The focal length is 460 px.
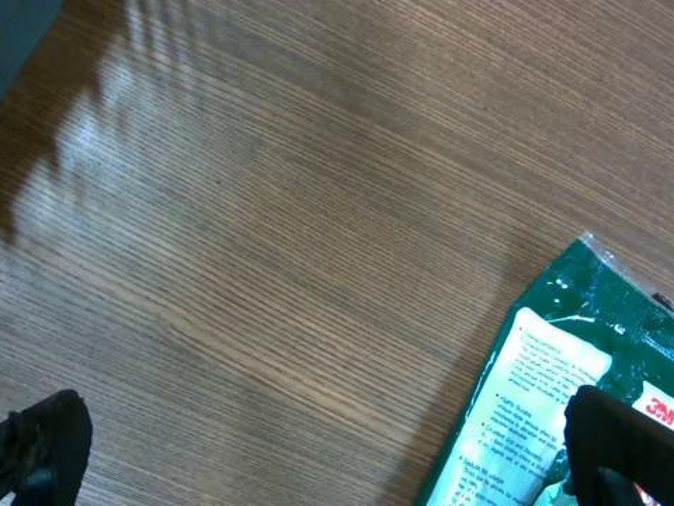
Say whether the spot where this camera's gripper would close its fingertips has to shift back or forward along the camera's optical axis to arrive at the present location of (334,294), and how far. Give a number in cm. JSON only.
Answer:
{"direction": "forward", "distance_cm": 12.6}

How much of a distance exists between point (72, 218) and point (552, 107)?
250mm

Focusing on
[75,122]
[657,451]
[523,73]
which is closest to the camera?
[657,451]

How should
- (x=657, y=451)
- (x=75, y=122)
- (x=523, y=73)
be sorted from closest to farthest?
(x=657, y=451), (x=75, y=122), (x=523, y=73)

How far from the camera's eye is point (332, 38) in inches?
9.10

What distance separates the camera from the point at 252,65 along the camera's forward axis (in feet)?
0.732

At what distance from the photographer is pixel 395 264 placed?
0.746ft

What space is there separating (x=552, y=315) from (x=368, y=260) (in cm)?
9.5

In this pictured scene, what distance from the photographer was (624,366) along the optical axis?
226mm

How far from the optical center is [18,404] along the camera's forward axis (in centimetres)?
19.4

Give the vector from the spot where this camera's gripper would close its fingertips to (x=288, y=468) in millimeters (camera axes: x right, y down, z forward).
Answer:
(-20, 66, 116)

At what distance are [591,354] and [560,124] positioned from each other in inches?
4.82

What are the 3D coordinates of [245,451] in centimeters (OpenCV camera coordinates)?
(-4.2, 9.1, 20.8)

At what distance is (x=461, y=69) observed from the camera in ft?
0.793

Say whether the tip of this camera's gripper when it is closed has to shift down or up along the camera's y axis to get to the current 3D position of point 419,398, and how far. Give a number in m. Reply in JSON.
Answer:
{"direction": "down", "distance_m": 0.037}

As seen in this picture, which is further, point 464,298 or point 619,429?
point 464,298

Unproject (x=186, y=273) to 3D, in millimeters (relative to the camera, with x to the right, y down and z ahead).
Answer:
(-70, 9, 210)

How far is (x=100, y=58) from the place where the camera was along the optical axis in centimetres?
21.1

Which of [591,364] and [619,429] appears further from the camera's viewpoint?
[591,364]

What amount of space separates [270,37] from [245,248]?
106 mm

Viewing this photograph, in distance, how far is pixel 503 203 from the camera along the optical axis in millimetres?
240

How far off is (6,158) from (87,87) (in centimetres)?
4.8

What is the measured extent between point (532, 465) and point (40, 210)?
255mm

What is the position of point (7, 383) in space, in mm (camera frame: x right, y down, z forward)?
(-143, 56, 194)

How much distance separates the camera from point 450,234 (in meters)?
0.234

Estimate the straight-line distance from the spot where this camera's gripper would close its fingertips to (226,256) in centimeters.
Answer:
13.2

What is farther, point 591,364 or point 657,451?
point 591,364
